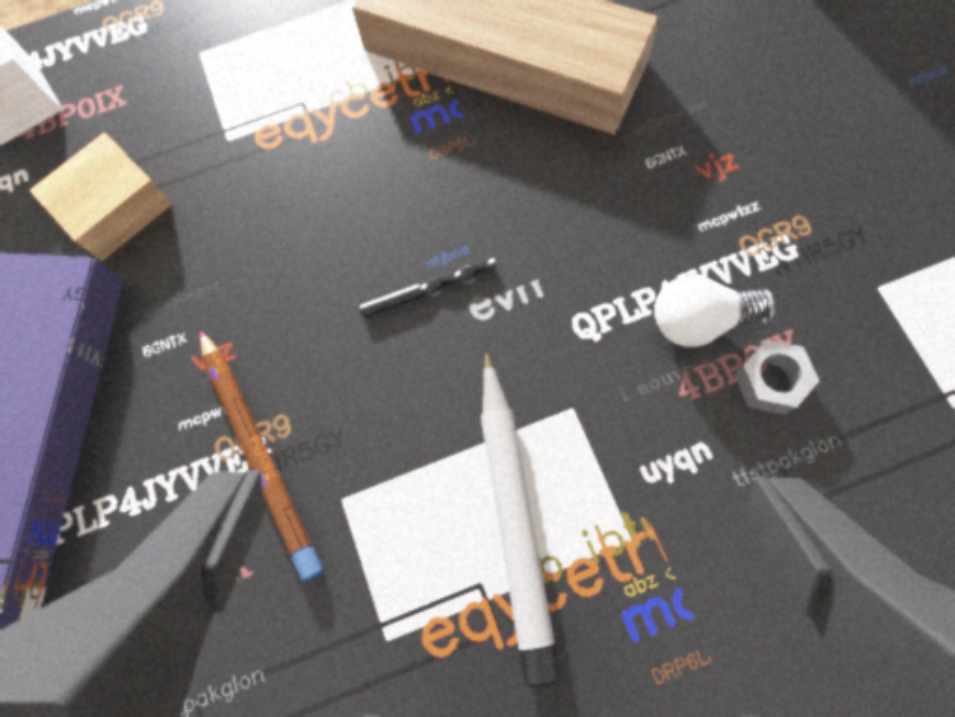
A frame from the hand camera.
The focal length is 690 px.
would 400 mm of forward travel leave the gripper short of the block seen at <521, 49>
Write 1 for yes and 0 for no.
0
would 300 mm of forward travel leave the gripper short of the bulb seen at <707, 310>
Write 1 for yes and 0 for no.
0
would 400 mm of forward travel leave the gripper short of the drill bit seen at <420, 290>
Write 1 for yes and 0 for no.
0
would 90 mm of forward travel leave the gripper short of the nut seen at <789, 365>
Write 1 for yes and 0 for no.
1
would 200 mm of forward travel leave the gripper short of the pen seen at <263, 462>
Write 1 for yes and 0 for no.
0
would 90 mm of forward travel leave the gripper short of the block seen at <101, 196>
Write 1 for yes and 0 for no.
1
